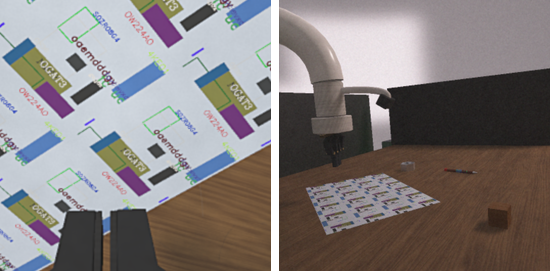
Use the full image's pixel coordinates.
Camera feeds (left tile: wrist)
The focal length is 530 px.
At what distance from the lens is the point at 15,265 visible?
0.275 meters

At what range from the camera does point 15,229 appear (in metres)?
0.260

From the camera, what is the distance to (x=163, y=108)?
22.1 cm

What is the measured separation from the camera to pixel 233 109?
0.725 ft

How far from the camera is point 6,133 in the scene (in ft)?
0.745

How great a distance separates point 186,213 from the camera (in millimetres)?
255

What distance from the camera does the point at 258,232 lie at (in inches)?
10.32

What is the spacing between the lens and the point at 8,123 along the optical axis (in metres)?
0.224

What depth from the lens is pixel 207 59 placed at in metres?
0.208
